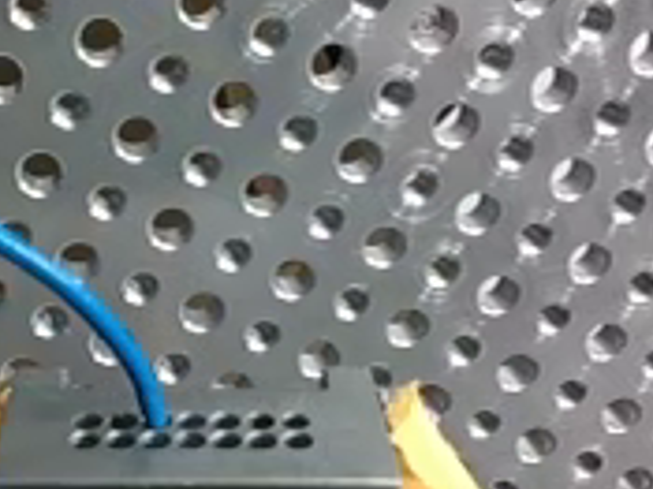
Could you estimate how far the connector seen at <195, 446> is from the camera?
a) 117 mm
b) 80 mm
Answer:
a) 117 mm
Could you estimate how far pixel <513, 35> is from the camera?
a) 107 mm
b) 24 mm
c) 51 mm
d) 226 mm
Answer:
d) 226 mm
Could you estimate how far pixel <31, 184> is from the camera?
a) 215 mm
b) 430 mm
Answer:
a) 215 mm
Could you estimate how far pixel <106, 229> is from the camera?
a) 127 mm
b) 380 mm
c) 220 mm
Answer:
c) 220 mm
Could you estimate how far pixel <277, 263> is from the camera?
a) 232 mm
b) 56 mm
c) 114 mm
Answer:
a) 232 mm
